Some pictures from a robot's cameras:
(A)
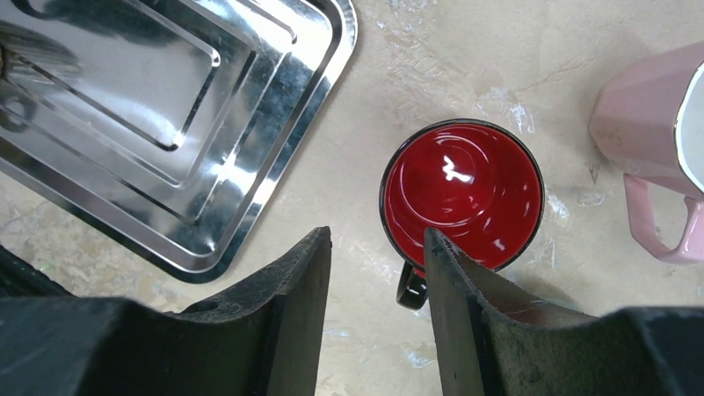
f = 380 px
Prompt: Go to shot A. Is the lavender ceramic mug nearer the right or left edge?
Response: right

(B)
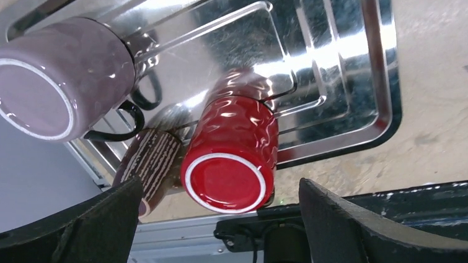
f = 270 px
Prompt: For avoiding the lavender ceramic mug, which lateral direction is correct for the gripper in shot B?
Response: right

